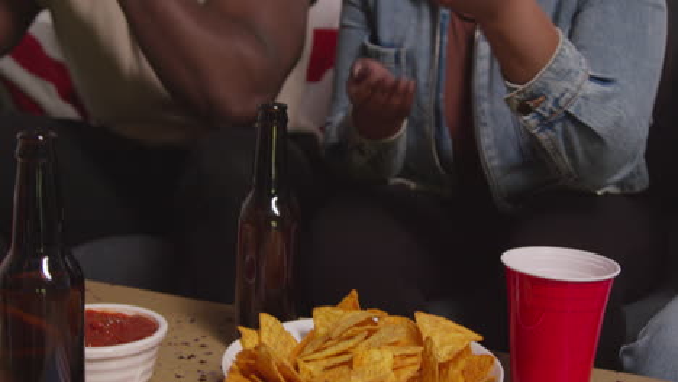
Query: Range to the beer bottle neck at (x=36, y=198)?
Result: 968 mm
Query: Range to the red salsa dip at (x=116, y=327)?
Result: 1092 mm
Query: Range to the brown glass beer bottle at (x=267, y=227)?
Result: 1164 mm
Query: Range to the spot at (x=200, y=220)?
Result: 1496 mm
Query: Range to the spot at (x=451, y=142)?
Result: 1581 mm
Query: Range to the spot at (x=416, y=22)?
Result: 1600 mm
